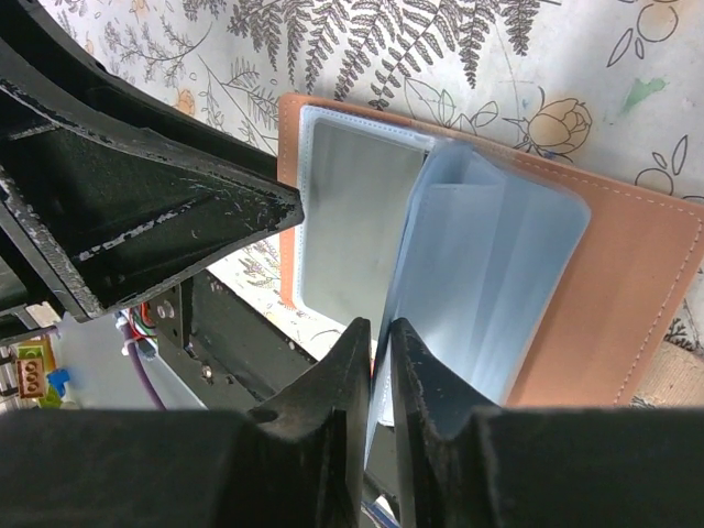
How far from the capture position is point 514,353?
0.158 meters

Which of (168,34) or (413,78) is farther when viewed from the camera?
(168,34)

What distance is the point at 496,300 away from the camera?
0.511ft

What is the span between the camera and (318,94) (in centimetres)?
20.7

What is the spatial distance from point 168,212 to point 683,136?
0.523 ft

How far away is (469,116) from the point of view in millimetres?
160

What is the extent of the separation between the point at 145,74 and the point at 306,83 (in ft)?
0.491

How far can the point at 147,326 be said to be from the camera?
413mm

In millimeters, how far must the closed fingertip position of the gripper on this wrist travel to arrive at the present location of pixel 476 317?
36

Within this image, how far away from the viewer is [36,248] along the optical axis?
0.151 meters

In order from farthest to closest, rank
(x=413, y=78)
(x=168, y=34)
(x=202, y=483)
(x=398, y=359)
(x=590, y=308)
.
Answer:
(x=168, y=34) > (x=413, y=78) > (x=590, y=308) > (x=398, y=359) > (x=202, y=483)

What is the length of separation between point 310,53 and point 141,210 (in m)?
0.096

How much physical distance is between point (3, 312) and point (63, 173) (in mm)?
47

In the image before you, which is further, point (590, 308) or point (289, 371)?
point (289, 371)

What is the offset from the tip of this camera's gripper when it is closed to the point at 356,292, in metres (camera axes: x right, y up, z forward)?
(-0.007, 0.008, 0.053)

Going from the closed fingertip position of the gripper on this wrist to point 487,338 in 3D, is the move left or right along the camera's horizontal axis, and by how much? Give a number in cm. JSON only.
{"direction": "right", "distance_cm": 3.8}

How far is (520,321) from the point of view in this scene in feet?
0.503

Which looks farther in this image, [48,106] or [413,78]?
[413,78]

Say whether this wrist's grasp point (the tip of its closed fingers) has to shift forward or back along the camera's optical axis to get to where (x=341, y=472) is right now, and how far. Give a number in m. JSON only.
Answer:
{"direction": "back", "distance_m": 0.072}

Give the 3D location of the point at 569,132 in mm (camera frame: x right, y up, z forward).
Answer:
(65, 39, 139)

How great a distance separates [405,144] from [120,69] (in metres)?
0.252

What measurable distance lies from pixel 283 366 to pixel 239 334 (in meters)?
0.044

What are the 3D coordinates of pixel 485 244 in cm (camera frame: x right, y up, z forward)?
(4.3, 0.6, 15.1)

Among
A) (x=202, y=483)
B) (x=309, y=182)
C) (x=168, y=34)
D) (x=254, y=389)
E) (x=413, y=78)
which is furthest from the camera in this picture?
(x=254, y=389)

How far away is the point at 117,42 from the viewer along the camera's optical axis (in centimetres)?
31.7

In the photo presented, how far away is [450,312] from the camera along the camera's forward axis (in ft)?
0.534

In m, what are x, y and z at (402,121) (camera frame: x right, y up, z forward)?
(0.019, 0.053, 0.178)
